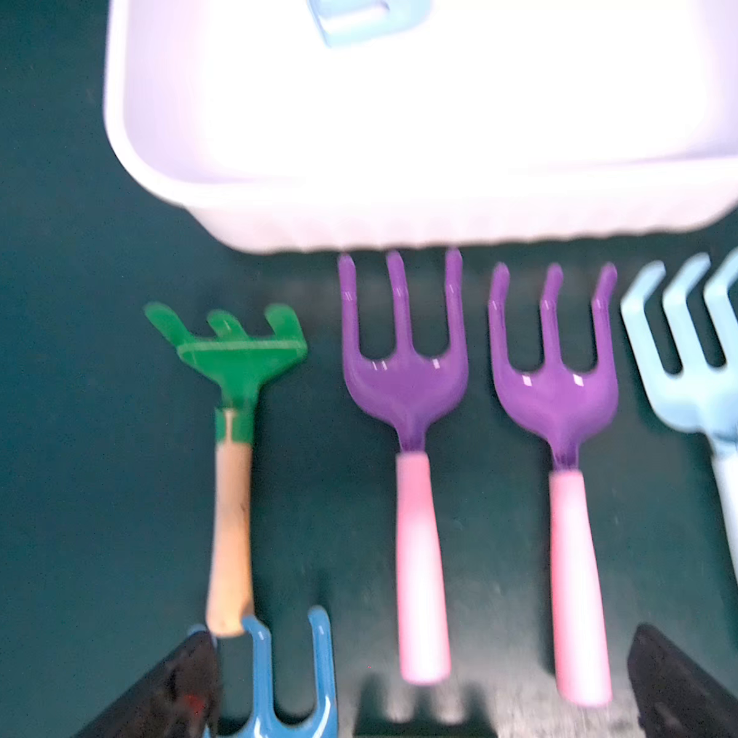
1. does the gripper need to shift left to line up with the green rake at pixel (229, 359)
yes
2. how far do I still have to push forward to be even with the green rake at pixel (229, 359)
6 inches
